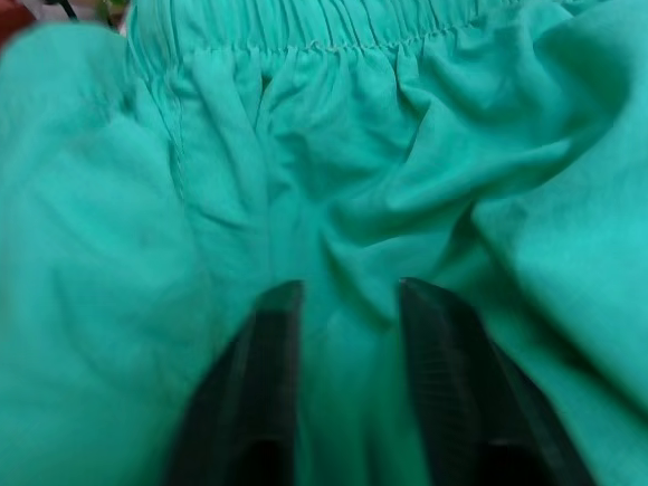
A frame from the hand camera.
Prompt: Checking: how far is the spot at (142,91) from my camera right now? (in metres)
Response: approximately 0.122 metres

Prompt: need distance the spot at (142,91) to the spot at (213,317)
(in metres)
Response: approximately 0.068 metres

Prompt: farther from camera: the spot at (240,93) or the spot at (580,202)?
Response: the spot at (240,93)

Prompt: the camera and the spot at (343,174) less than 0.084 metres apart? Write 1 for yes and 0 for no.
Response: 0

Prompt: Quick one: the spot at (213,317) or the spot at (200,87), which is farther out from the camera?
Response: the spot at (200,87)

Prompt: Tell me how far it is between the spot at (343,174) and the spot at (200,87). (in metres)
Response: approximately 0.047 metres

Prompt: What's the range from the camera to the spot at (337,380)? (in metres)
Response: approximately 0.103 metres

